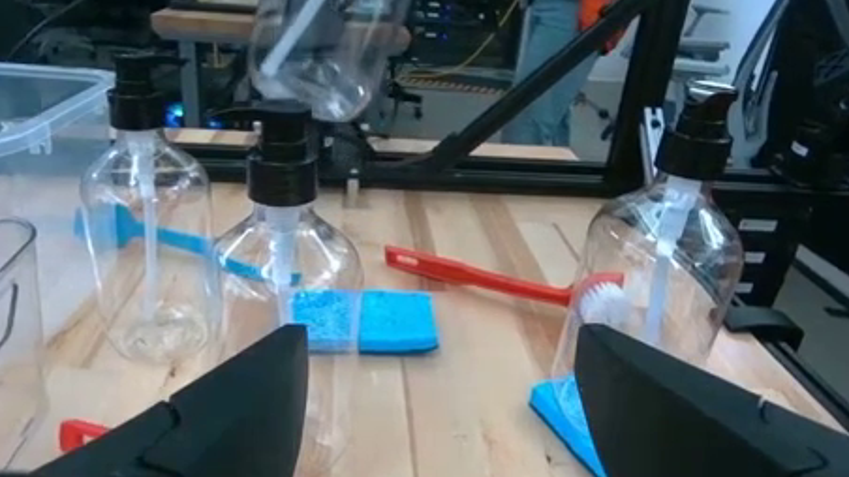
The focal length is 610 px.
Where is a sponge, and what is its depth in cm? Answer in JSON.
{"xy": [397, 322], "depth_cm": 41.9}
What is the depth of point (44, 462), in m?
0.31
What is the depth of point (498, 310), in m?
0.47
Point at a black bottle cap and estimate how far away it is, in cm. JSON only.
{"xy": [694, 147], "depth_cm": 26.4}
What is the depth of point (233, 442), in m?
0.07
